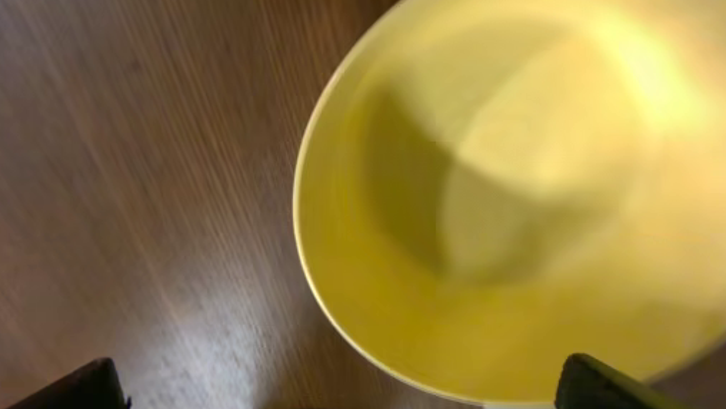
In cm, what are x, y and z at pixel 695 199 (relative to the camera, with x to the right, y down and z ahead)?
(9.8, -0.1, 14.0)

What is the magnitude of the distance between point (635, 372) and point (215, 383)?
0.533 ft

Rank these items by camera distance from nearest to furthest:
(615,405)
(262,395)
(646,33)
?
(615,405), (646,33), (262,395)

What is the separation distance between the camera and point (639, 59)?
0.136 meters

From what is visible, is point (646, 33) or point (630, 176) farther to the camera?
point (630, 176)

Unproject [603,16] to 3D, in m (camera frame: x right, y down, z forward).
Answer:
(0.067, -0.052, 0.132)

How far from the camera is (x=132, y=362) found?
0.654ft

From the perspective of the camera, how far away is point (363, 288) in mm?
146

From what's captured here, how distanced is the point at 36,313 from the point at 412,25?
19.0cm

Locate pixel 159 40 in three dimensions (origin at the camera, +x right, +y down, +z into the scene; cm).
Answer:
(-6.3, -5.1, 14.2)

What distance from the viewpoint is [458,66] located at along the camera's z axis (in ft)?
0.461

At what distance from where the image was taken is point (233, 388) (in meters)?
0.203

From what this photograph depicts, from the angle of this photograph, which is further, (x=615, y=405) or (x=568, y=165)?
(x=568, y=165)

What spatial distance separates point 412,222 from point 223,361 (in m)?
0.104

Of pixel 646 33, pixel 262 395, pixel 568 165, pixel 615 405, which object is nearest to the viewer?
pixel 615 405

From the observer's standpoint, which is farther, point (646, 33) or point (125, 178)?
point (125, 178)

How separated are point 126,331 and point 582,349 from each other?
0.574ft

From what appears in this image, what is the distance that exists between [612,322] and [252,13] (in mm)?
146

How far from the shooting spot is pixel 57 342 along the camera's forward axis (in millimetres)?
196

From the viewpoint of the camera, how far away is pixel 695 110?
0.133m

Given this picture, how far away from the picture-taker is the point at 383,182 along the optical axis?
15.6 cm

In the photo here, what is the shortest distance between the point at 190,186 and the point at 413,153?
0.079 metres

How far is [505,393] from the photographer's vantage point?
0.442ft
